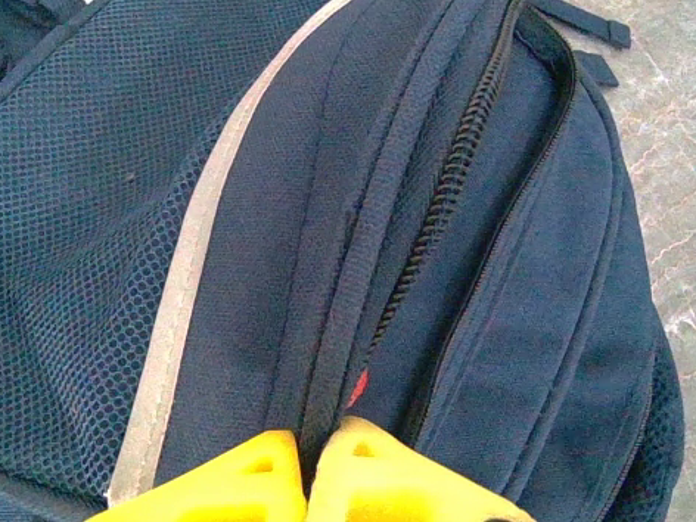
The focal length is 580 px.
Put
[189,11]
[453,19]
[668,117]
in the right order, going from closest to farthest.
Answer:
[453,19]
[189,11]
[668,117]

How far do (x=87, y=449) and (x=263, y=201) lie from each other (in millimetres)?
71

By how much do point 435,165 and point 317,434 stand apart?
0.055 metres

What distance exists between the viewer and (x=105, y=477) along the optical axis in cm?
12.9

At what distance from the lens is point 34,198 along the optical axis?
0.161 m

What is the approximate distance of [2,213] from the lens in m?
0.158

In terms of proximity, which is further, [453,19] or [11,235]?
[11,235]

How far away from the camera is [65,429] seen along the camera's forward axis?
0.443 feet

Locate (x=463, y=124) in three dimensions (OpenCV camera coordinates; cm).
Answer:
(2.3, -2.7, 11.7)

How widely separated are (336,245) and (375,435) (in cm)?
3.4

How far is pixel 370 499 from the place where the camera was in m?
0.073

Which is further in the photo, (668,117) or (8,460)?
(668,117)

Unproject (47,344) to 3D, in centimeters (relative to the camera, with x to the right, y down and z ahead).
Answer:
(-7.8, 2.2, 14.5)

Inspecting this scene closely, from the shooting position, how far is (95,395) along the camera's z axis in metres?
0.134

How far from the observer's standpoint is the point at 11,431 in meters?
0.135

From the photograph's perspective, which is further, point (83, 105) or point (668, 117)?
point (668, 117)

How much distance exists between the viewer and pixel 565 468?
212 millimetres

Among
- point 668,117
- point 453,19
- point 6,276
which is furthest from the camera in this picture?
point 668,117

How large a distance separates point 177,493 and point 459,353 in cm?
12.0

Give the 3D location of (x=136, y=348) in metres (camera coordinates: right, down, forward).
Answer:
(-0.049, 0.020, 0.133)

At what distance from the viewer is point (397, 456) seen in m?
0.080

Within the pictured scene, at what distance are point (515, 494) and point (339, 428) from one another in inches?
4.86

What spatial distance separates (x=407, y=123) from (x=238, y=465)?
68 mm
